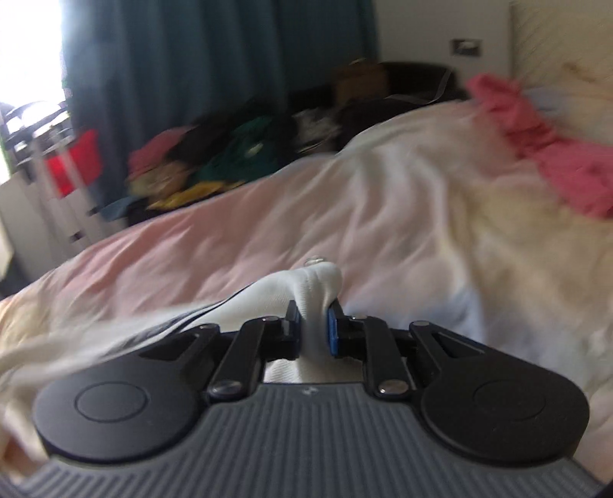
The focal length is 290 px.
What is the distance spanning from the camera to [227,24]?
1039 mm

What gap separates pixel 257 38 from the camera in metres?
1.128

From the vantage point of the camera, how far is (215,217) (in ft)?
1.326

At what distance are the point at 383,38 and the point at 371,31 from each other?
3.34 inches

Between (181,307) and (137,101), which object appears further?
(137,101)

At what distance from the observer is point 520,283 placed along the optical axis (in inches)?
10.60

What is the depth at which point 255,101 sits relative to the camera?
3.751ft

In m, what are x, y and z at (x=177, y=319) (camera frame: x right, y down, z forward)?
(-0.158, 0.093, 0.302)

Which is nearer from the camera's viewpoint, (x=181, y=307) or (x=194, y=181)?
(x=181, y=307)

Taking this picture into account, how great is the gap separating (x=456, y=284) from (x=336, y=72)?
1.239 meters

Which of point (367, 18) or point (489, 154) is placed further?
point (367, 18)

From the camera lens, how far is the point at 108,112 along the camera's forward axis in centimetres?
101.8

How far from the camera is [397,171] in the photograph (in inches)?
17.43

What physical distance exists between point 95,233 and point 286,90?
1.147m

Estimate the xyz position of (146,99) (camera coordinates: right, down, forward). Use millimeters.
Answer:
(-803, -684, 1089)

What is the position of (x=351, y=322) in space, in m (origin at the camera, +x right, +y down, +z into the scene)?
(0.014, 0.029, 0.098)

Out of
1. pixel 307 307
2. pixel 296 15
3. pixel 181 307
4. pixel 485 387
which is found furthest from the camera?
pixel 296 15

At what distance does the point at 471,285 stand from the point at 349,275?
0.472ft

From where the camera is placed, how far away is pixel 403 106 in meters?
0.917

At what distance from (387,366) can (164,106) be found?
4.866ft

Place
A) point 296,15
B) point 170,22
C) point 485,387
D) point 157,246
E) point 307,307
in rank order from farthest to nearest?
point 296,15 → point 170,22 → point 157,246 → point 307,307 → point 485,387

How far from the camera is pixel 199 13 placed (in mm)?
956

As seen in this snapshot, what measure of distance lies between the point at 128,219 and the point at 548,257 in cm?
129.8
